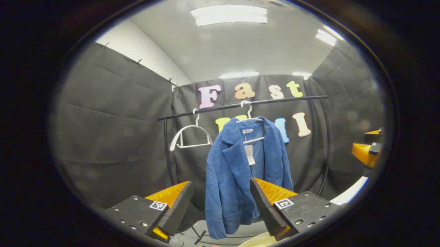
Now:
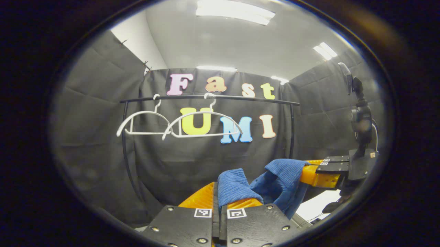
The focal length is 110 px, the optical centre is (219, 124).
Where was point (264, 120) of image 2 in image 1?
[297, 118]
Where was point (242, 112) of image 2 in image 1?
[275, 114]
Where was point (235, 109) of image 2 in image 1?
[267, 112]
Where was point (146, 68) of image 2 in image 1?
[172, 84]
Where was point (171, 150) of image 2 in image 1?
hidden
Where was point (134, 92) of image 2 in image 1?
[167, 109]
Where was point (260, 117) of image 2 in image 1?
[293, 116]
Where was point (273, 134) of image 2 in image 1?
[309, 131]
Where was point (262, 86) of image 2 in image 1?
[287, 85]
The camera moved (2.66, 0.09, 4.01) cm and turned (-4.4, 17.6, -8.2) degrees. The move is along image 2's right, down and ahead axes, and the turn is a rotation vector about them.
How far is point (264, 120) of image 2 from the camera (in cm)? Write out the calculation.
Match in image 1: (297, 118)
Lens distortion: too large to triangulate
Depth ≈ 110.8 cm
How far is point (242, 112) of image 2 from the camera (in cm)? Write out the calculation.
Match in image 1: (275, 114)
Lens distortion: too large to triangulate
Depth ≈ 113.4 cm
